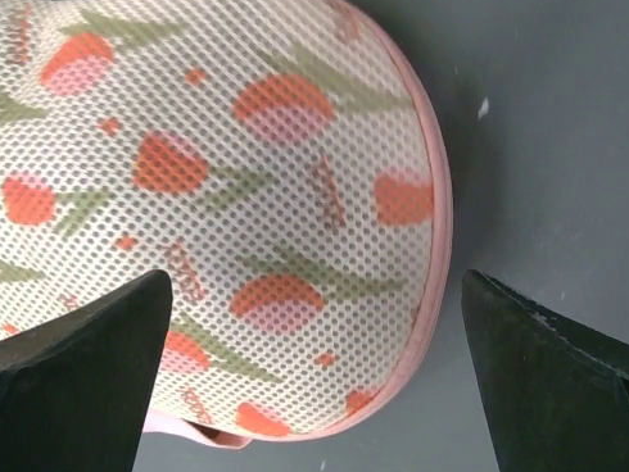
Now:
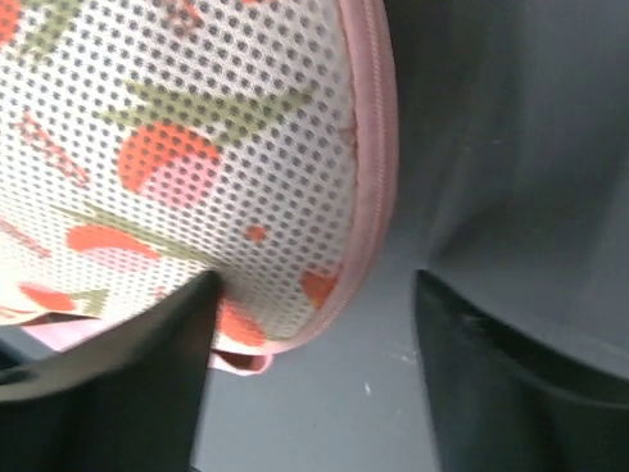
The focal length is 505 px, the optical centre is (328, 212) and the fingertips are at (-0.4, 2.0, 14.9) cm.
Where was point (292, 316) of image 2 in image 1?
[325, 419]
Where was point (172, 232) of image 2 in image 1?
[245, 350]
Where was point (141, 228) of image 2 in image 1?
[217, 342]
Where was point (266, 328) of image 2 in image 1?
[295, 426]
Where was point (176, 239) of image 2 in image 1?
[244, 355]
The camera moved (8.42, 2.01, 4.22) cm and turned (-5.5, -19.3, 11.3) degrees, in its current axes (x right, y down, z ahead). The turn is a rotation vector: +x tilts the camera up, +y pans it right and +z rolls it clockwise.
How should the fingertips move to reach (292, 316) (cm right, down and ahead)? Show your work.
Match in image 1: (325, 419)
Lens distortion: small
Without the rotation = (325, 419) rotated by (5.5, 19.3, -11.3) degrees = (536, 356)
Shift in x = 536 − 292 = 244 px
Pixels from centre = 536 − 328 = 208 px
Depth = (focal length × move right − pixels from centre × move ahead) / shift = (505 × 8.42 − 208 × 4.22) / 244 = (4252.1 − 877.76) / 244 = 3374.34 / 244 = 13.8 cm
Right of the camera = (x − centre x) × depth / focal length = (292 − 328) × 13.8 / 505 = -1.0 cm
Down from the camera = (y − centre y) × depth / focal length = (316 − 212) × 13.8 / 505 = 2.8 cm
Offset = (right, down, depth) − fingertips = (-1.0, 2.8, 13.8) − (-0.4, 2.0, 14.9) = (-0.6, 0.8, -1.1) cm
Is that point where the fingertips would close? yes
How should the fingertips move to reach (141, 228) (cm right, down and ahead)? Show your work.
Match in image 1: (217, 342)
Lens distortion: small
Without the rotation = (217, 342) rotated by (5.5, 19.3, -11.3) degrees = (411, 292)
Shift in x = 411 − 141 = 270 px
Pixels from centre = 411 − 328 = 83 px
Depth = (focal length × move right − pixels from centre × move ahead) / shift = (505 × 8.42 − 83 × 4.22) / 270 = (4252.1 − 350.26) / 270 = 3901.84 / 270 = 14.5 cm
Right of the camera = (x − centre x) × depth / focal length = (141 − 328) × 14.5 / 505 = -5.4 cm
Down from the camera = (y − centre y) × depth / focal length = (228 − 212) × 14.5 / 505 = 0.5 cm
Offset = (right, down, depth) − fingertips = (-5.4, 0.5, 14.5) − (-0.4, 2.0, 14.9) = (-5.0, -1.5, -0.4) cm
Is that point where the fingertips would close? no
